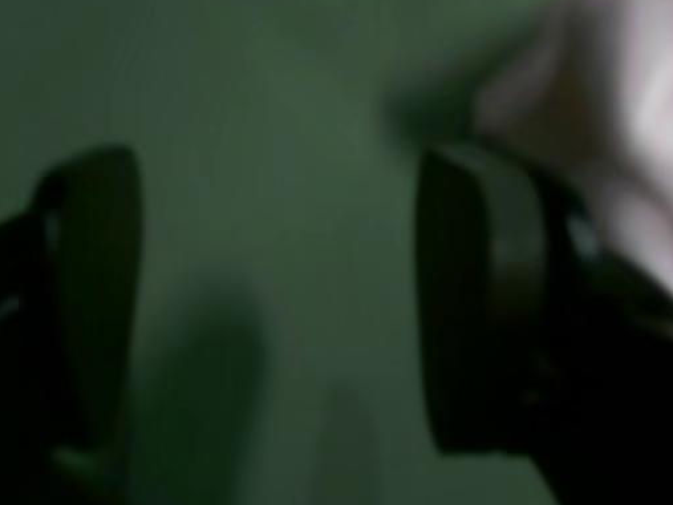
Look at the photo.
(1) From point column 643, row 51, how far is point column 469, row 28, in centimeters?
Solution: about 4.1 centimeters
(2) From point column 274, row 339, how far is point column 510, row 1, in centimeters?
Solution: about 9.5 centimeters
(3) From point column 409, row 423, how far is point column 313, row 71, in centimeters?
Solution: about 8.1 centimeters
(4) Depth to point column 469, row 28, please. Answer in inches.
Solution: about 6.6 inches
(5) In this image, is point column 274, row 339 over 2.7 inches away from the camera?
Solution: yes
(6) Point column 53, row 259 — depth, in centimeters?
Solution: about 7.8 centimeters
